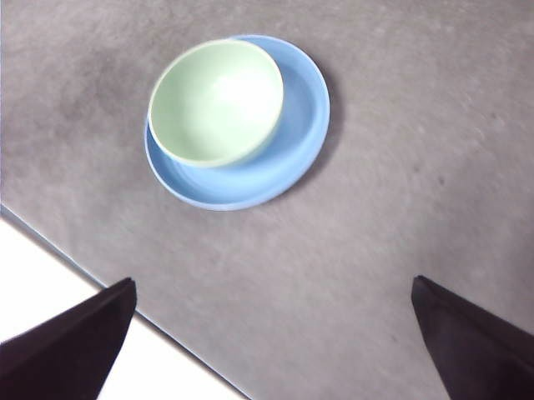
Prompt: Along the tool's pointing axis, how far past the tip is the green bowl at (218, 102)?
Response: Roughly 31.9 centimeters ahead of the tips.

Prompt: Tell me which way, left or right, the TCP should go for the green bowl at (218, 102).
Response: Left, judging by the image.

